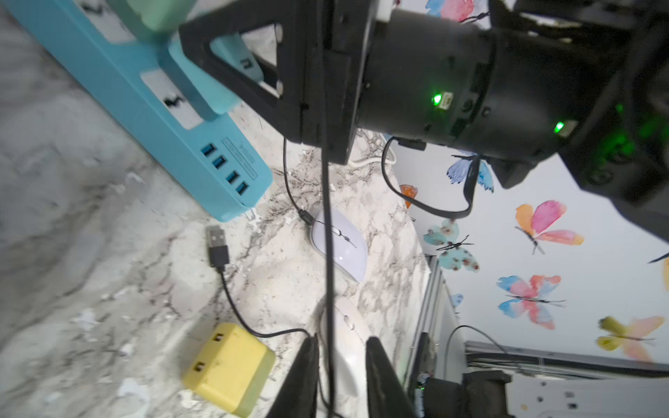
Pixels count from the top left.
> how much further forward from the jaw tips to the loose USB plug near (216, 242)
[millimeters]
94 mm
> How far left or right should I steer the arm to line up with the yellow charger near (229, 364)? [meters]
Left by 0.071 m
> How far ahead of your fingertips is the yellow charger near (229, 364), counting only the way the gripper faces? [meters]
0.033 m
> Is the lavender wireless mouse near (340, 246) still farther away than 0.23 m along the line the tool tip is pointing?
No
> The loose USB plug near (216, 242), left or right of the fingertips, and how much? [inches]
Left by 3.8 in
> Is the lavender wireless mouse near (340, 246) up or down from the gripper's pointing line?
Down
